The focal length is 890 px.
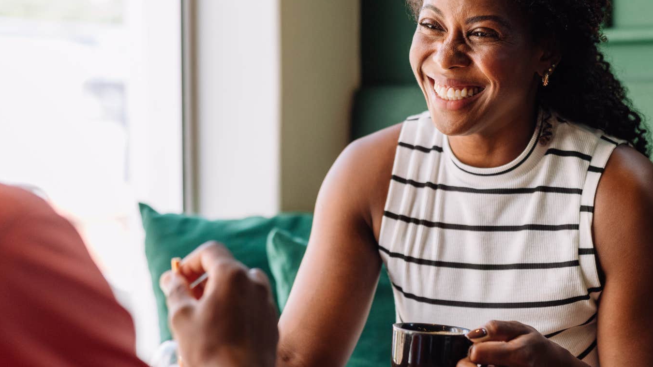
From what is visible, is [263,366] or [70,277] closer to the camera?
[70,277]

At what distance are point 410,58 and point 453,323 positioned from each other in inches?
18.0

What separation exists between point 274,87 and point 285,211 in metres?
0.36

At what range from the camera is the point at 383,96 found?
256 cm

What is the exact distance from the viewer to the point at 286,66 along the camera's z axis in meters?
2.54

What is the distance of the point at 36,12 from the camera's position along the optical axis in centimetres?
244

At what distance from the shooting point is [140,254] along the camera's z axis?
2.73 meters

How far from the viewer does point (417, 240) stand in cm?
149

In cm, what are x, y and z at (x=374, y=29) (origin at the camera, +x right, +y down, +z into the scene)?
(15, -47, 274)

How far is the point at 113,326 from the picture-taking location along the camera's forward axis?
479 millimetres

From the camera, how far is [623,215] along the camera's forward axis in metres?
1.34

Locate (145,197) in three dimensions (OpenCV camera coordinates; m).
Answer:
(-0.55, 0.04, 2.75)

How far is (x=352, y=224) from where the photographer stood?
1.53 meters

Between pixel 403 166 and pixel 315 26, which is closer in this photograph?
pixel 403 166

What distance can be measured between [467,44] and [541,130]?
196 millimetres

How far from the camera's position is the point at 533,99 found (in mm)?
1558

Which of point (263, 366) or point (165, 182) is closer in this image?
point (263, 366)

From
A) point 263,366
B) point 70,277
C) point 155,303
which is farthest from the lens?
point 155,303

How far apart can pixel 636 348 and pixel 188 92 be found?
1716 mm

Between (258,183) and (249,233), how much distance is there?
0.43 meters

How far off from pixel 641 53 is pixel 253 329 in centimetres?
184

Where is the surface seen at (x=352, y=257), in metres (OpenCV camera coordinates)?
(0.04, 0.12, 1.50)

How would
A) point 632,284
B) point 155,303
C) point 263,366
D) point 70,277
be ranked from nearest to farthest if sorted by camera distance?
point 70,277
point 263,366
point 632,284
point 155,303
